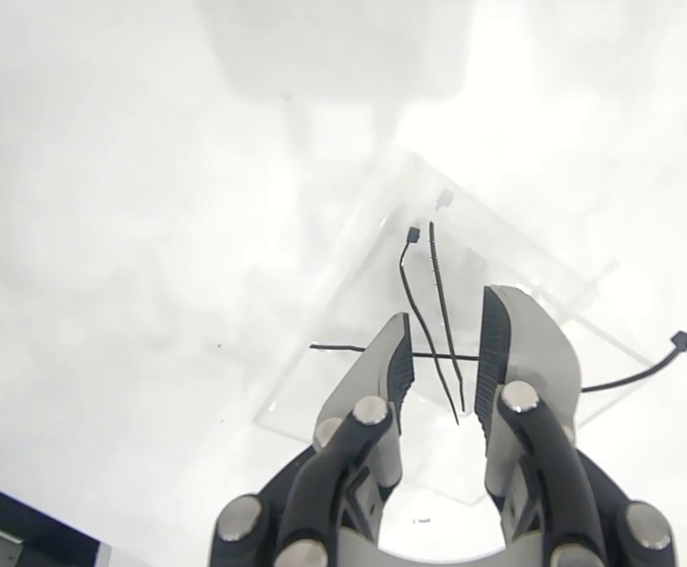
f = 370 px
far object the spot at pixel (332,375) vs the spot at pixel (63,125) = spot at pixel (332,375)
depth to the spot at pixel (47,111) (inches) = 6
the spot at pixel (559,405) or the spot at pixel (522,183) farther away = spot at pixel (522,183)
